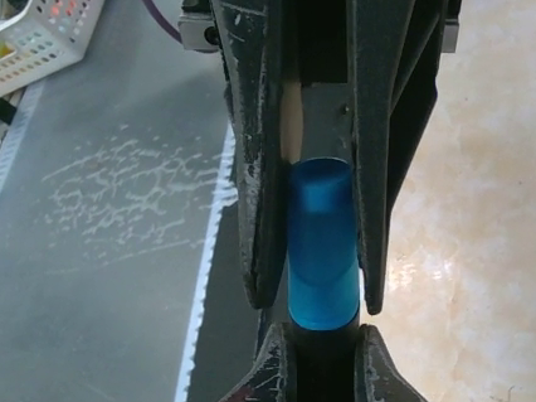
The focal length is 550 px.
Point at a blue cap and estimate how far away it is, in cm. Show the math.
Position in the image: (323, 253)
Edges: (320, 159), (324, 330)
Apparent size = √((324 - 320)² + (330 - 159)²) = 171 px
True size ≈ 3.6 cm
Distance from the camera = focal length · true size / apparent size = 550 · 3.6 / 171 = 11.6 cm
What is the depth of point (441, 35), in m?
0.143
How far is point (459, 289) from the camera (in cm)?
31.5
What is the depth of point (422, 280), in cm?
33.0
